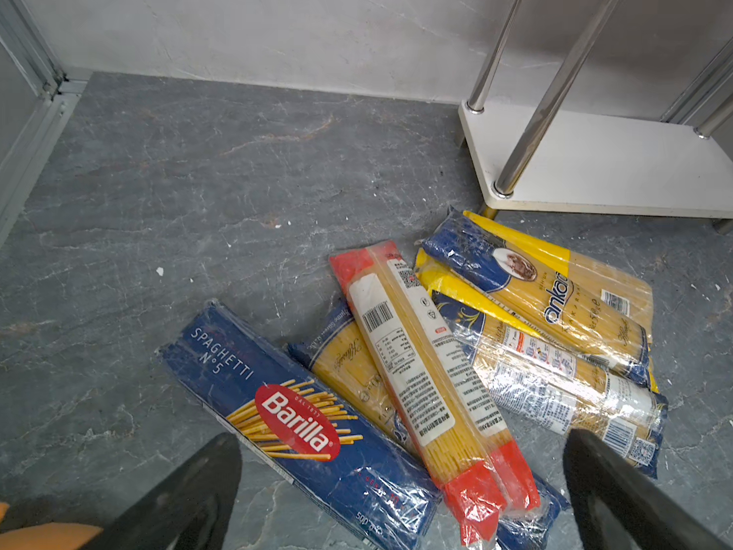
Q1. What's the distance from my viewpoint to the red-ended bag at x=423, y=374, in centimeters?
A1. Approximately 29.0 centimeters.

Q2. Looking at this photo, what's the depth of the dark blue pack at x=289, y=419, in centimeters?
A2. Close to 28.5 centimeters.

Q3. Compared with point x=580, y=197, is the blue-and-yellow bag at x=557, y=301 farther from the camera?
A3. No

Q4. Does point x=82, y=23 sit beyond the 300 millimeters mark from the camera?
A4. Yes

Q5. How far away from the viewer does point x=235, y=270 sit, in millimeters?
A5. Depth: 395 millimeters.

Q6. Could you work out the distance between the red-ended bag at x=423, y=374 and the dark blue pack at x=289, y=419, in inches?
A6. Around 4.6 inches.

